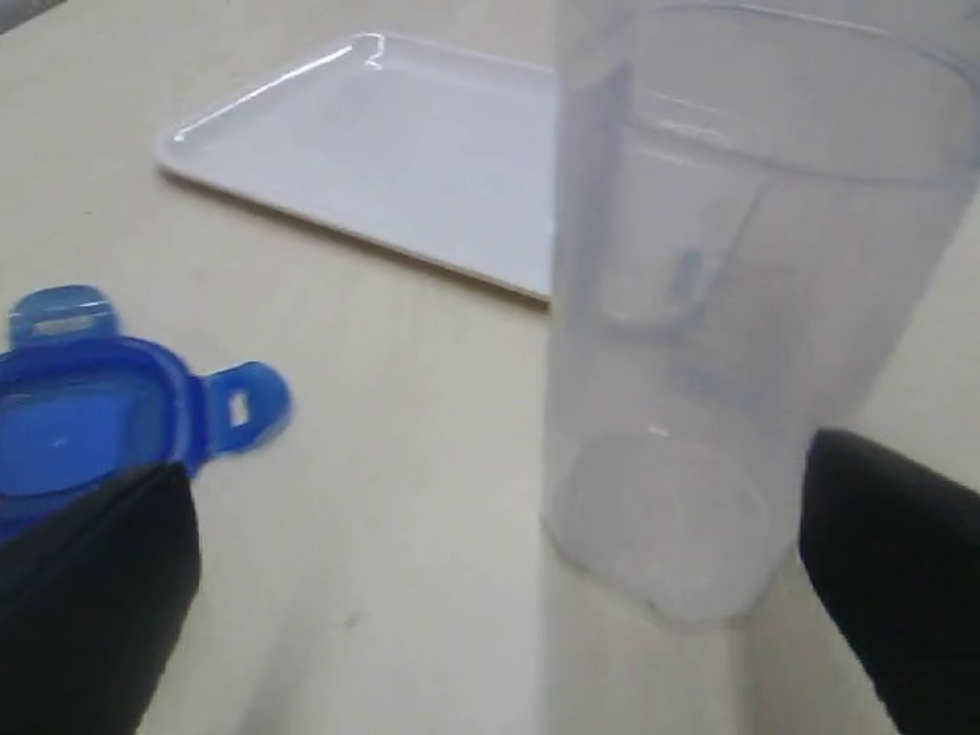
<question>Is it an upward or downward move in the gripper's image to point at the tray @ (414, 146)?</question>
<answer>up</answer>
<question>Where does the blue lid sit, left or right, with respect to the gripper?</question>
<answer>left</answer>
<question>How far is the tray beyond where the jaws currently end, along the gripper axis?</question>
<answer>27.8 cm</answer>
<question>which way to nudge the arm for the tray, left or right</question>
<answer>left</answer>
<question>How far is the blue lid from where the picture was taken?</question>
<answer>23.7 cm</answer>
